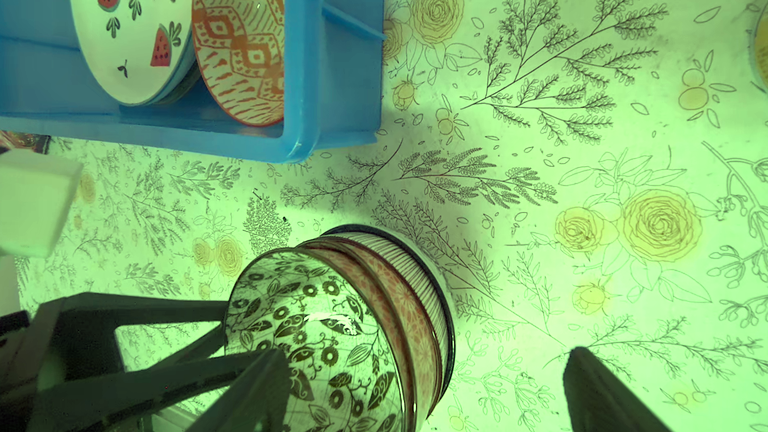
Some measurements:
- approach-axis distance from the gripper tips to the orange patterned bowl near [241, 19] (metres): 0.214
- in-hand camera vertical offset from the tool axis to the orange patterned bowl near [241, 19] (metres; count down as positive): -0.066
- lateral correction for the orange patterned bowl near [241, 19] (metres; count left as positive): 0.132
